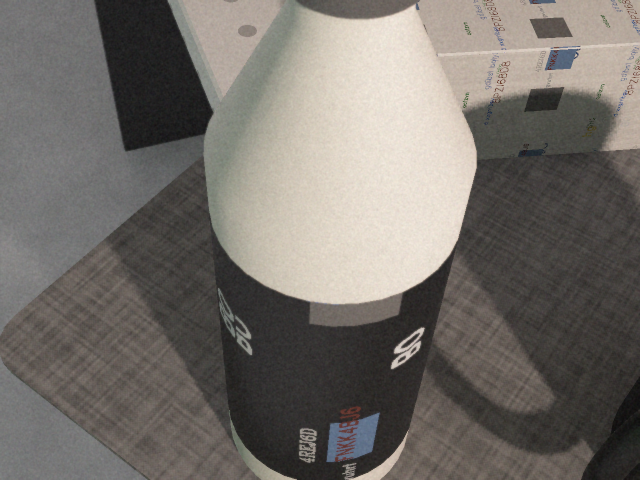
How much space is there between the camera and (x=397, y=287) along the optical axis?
20.1 centimetres

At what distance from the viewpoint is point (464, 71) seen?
354 millimetres

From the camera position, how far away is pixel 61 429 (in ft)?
3.150

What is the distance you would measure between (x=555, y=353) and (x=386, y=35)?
0.204m

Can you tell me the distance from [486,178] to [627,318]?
0.090 metres

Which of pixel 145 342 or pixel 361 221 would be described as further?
pixel 145 342

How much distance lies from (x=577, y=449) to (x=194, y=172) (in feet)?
0.657

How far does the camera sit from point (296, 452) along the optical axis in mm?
267

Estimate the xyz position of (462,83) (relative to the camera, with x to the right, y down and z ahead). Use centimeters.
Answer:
(6.0, -6.6, 35.9)

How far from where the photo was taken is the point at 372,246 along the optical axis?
0.186 meters

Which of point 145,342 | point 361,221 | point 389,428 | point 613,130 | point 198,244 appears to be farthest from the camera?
point 613,130

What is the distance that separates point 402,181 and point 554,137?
232 millimetres

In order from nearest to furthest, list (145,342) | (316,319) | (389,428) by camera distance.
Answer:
(316,319), (389,428), (145,342)

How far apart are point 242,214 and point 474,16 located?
211 millimetres

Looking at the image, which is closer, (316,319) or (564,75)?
(316,319)

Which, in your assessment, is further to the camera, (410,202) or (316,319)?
(316,319)

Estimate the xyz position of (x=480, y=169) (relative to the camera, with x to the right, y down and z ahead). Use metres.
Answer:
(0.074, -0.033, 0.395)

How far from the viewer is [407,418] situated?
0.278 meters

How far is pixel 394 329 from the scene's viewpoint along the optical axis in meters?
0.216

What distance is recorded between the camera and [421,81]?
6.97 inches

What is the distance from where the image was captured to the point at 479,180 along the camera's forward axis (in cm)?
39.1

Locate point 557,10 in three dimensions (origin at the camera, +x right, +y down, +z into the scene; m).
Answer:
(0.102, -0.099, 0.367)

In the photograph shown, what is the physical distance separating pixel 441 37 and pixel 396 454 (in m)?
0.169
